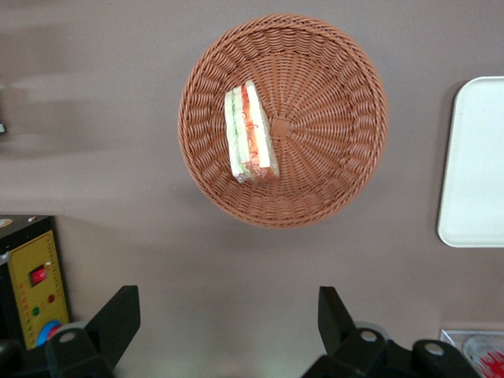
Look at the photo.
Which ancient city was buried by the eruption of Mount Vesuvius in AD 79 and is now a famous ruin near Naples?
Pompeii
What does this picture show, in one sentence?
A wrapped sandwich lies in a round brown basket on a grey surface, with a white tray at the right, a yellow and black box with a red switch at the left, and two black gripper fingers at the bottom.
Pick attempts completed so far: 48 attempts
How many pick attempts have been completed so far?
So far, 48 attempts have been completed.
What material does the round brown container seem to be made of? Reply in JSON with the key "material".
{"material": "wicker"}
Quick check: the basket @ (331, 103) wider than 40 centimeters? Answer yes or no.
No.
